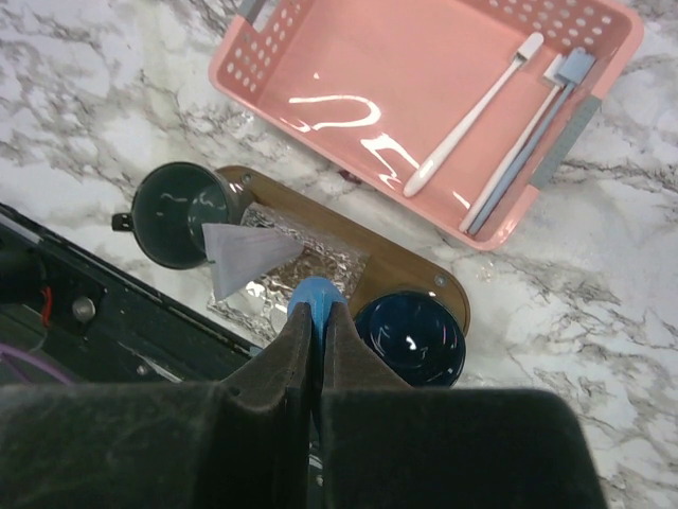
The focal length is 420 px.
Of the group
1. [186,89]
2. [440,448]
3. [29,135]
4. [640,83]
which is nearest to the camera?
[440,448]

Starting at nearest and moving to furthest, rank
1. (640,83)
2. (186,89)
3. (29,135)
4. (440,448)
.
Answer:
(440,448) → (640,83) → (186,89) → (29,135)

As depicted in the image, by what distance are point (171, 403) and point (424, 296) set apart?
0.286m

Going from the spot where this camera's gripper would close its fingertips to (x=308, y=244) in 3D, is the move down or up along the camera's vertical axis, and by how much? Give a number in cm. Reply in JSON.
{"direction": "up", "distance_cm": 3.0}

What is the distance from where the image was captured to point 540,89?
390mm

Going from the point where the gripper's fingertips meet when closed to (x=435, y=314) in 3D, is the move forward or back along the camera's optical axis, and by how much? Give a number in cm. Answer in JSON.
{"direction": "forward", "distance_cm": 16.4}

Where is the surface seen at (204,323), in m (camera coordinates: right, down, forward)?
(-0.156, 0.075, 0.471)

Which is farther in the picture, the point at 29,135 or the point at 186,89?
the point at 29,135

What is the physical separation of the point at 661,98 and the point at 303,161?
342 millimetres

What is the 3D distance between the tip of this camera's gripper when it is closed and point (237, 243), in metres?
0.151

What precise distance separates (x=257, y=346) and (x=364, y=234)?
17.6 centimetres

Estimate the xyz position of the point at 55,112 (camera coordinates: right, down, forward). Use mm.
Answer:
(-346, -174, 494)

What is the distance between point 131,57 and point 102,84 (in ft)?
0.158

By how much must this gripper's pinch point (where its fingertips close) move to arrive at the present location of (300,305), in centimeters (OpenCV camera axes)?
(-0.8, -0.3, -1.1)

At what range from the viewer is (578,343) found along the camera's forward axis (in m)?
0.395

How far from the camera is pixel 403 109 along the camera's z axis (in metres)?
0.416

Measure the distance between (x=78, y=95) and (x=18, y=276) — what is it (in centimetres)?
22.1

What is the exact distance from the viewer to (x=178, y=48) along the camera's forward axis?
461 mm

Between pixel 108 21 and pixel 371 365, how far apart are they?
56.2cm

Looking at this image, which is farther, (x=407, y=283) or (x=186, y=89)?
(x=186, y=89)

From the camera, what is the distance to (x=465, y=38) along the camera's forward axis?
40.2 cm

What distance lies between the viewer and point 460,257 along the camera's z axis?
41.3cm

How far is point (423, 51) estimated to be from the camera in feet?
1.345

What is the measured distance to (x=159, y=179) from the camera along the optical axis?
1.163ft

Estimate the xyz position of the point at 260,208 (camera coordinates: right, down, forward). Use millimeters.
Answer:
(-68, -40, 343)

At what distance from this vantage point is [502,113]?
0.397 meters

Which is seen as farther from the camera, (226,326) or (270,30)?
(226,326)
